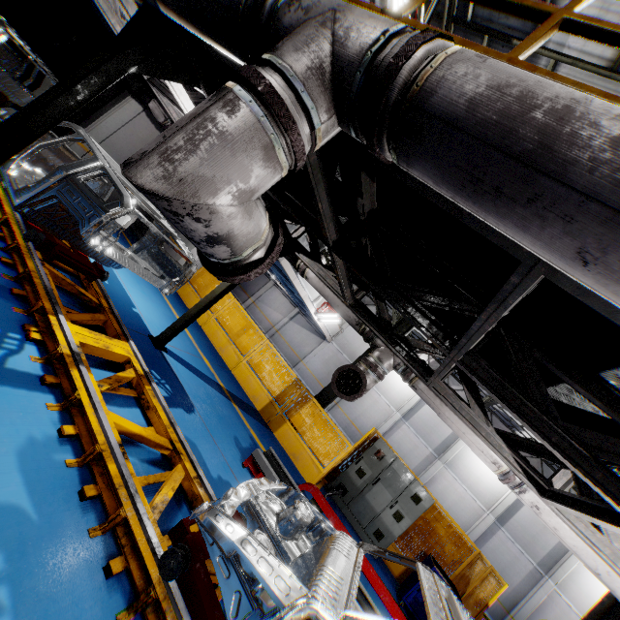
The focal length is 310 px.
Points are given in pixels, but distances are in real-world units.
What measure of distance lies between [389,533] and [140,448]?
757 centimetres

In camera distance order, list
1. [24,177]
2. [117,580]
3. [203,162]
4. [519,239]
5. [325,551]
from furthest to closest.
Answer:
1. [24,177]
2. [325,551]
3. [117,580]
4. [203,162]
5. [519,239]

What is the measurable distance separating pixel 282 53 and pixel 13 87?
12339mm

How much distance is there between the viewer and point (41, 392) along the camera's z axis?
3133mm

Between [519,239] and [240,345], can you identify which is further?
[240,345]

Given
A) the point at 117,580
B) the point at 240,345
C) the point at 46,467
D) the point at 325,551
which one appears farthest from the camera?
the point at 240,345

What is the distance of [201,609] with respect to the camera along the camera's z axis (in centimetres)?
247

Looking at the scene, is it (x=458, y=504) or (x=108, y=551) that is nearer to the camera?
(x=108, y=551)

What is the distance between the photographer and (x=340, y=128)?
1719 millimetres

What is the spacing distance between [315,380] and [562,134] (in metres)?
25.3

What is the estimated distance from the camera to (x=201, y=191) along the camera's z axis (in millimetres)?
1422

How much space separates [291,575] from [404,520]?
772cm

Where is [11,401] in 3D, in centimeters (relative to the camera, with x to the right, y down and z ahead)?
(-269, 82, 279)

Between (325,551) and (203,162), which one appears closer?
(203,162)

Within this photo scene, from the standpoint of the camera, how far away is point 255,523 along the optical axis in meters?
3.45

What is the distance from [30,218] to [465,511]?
2558 centimetres

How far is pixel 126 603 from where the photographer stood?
239 centimetres

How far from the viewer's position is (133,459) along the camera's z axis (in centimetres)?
353

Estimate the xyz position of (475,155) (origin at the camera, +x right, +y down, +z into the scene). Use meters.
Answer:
(0.60, -0.57, 1.13)

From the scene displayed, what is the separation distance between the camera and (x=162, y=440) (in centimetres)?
393

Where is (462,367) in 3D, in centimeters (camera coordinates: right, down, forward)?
(155, 59, 316)

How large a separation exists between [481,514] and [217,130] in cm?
2589

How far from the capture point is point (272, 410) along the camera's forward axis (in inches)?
353
